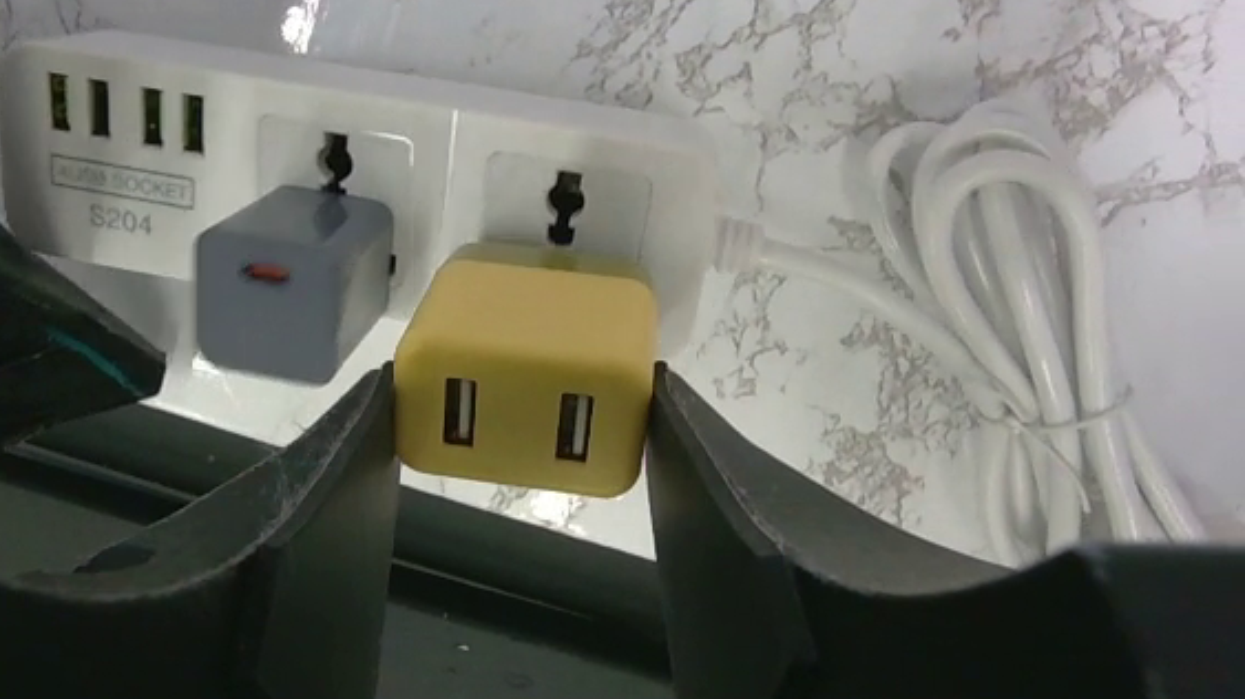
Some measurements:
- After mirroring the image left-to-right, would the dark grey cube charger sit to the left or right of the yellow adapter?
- right
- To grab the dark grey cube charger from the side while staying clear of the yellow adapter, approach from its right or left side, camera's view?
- left
